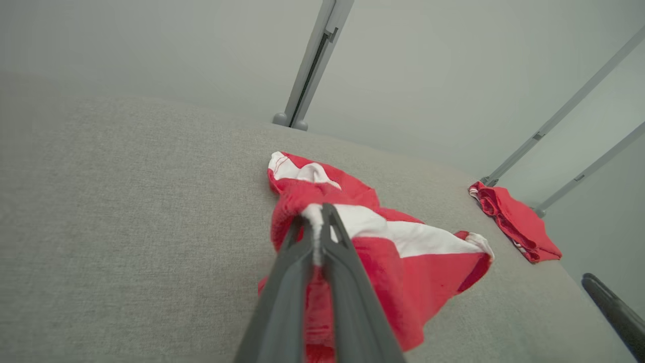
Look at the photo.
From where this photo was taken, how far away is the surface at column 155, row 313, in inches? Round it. 7
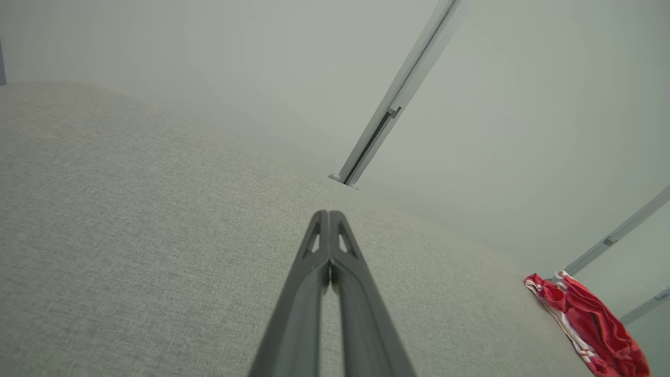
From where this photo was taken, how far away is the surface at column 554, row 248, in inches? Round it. 39
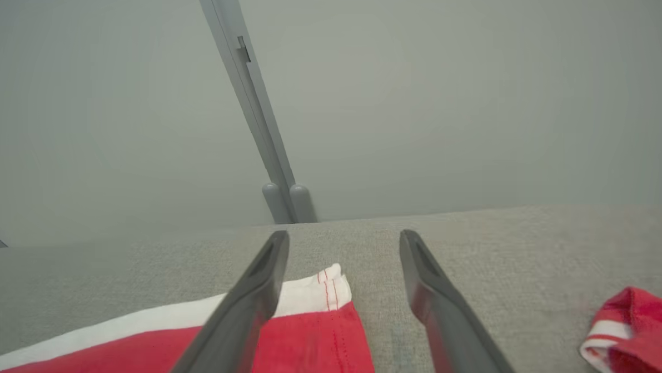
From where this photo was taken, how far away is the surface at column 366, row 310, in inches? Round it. 7
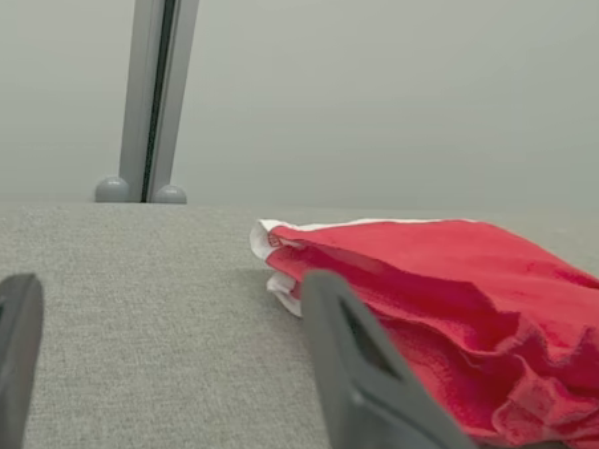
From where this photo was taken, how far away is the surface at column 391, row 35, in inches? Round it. 30
